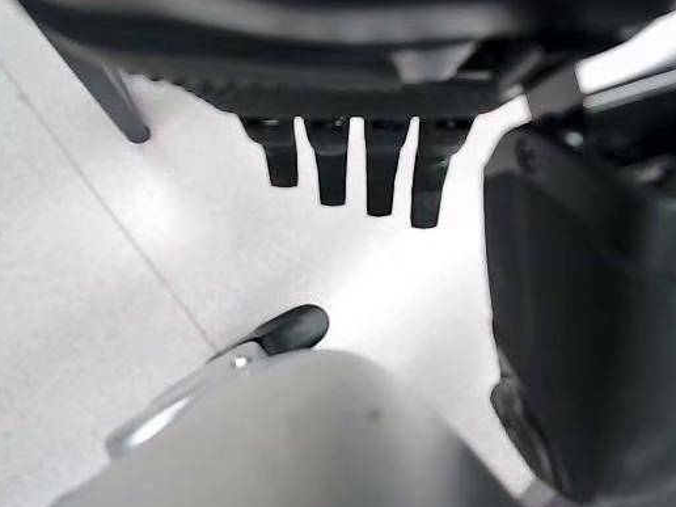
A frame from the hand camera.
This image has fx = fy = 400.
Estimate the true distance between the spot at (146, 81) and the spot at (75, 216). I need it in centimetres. 21.2 cm
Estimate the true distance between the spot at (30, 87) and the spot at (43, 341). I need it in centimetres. 33.9 cm
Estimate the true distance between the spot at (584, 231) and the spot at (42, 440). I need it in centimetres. 63.4 cm
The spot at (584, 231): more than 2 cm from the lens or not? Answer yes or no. Yes
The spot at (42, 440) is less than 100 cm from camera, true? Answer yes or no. Yes
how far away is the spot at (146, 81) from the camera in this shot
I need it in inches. 22.6 in
